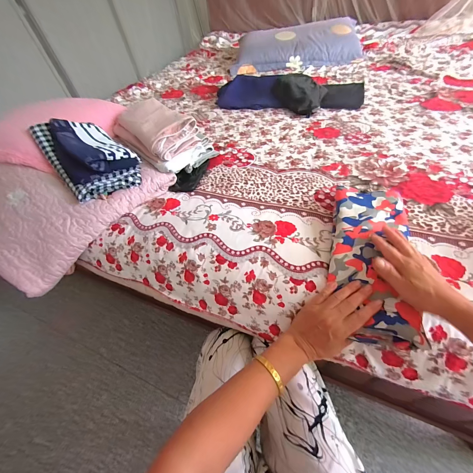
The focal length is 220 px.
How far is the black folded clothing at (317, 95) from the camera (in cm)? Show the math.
Edge pixels: (272, 89), (363, 103)
Real span ~ 34.9 cm
Span in the image = sqrt((363 - 272)**2 + (103 - 89)**2) = 92 px
Distance from the camera = focal length * real span / span in the image = 220 * 34.9 / 92 = 83.5 cm
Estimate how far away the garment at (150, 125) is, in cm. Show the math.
Edge pixels: (127, 107), (186, 145)
Real span ~ 19.7 cm
Span in the image = sqrt((186 - 127)**2 + (145 - 107)**2) = 70 px
Distance from the camera = focal length * real span / span in the image = 220 * 19.7 / 70 = 61.9 cm
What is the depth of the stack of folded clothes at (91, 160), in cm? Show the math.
Edge pixels: (52, 118), (110, 194)
Real span ~ 23.8 cm
Span in the image = sqrt((110 - 52)**2 + (194 - 118)**2) = 96 px
Distance from the camera = focal length * real span / span in the image = 220 * 23.8 / 96 = 54.5 cm
